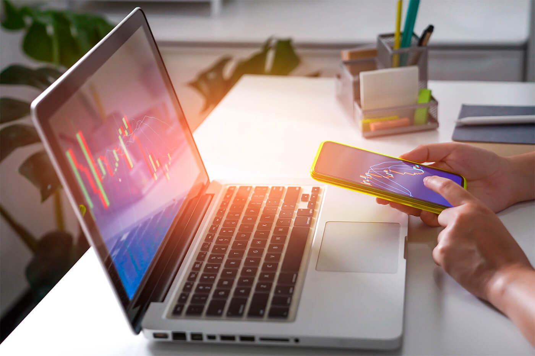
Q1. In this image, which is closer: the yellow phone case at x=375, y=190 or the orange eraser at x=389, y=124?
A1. The yellow phone case.

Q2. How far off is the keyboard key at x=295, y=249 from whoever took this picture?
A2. Approx. 743 mm.

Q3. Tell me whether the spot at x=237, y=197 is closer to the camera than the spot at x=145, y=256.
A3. No.

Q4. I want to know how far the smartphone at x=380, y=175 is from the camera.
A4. Approx. 801 mm.

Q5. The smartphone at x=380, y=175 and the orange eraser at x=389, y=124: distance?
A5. Approx. 232 mm.

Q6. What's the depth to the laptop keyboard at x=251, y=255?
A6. Approx. 736 mm.

